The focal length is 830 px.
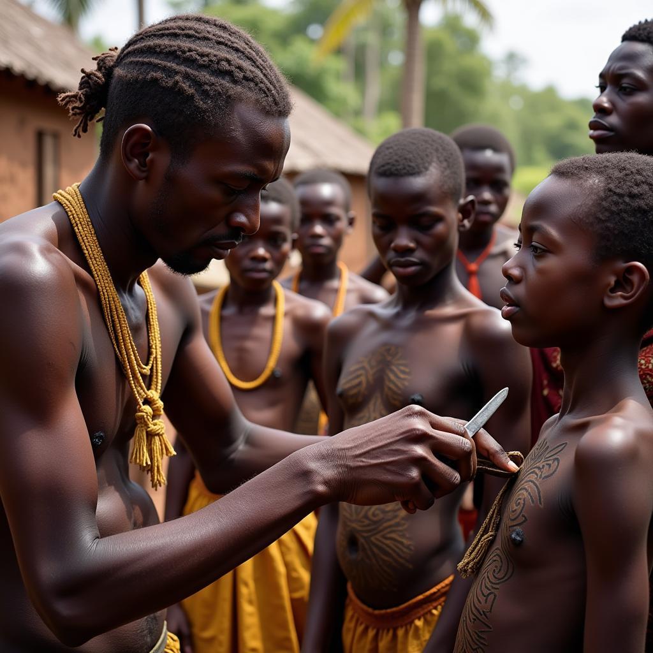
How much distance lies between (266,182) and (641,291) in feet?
3.27

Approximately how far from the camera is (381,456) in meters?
2.00

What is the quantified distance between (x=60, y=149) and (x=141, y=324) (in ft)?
37.8

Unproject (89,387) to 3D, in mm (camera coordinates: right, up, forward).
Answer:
(-609, -157, 2143)

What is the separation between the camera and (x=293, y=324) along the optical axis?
178 inches

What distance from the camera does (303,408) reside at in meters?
4.86

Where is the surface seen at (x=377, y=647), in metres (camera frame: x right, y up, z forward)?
(0.18, -1.15, 2.99)

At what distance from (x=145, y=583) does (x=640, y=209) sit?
1486 mm

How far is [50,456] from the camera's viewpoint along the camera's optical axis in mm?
1812

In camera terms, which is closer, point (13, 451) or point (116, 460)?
point (13, 451)

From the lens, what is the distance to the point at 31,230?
2.04 meters

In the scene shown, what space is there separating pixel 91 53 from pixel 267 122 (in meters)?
14.5

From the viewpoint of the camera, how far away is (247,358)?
4391 millimetres

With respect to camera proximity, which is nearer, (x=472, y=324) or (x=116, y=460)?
(x=116, y=460)

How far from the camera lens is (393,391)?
3006 millimetres

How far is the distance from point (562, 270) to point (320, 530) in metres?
1.61

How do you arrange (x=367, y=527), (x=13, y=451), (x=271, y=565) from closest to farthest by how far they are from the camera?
(x=13, y=451), (x=367, y=527), (x=271, y=565)

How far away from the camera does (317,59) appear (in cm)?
1950

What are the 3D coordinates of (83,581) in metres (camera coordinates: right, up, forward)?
(-0.53, -0.56, 1.82)

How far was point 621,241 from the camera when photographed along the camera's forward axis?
208 cm

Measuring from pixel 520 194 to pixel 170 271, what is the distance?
33.9 meters

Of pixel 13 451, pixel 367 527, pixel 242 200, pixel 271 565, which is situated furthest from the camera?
pixel 271 565
